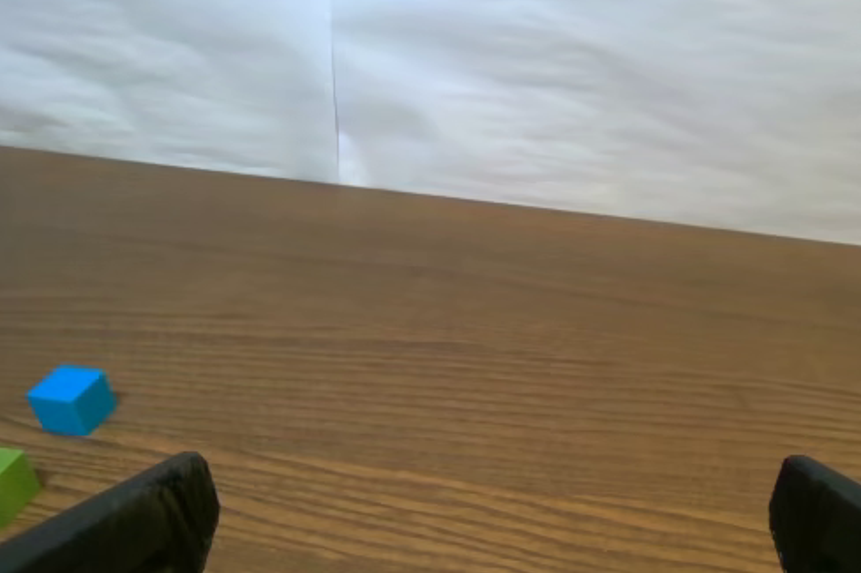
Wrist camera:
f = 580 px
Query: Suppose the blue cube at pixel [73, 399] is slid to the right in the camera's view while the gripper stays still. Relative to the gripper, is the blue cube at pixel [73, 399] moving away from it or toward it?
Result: toward it
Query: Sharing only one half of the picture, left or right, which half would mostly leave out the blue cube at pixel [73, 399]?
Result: right
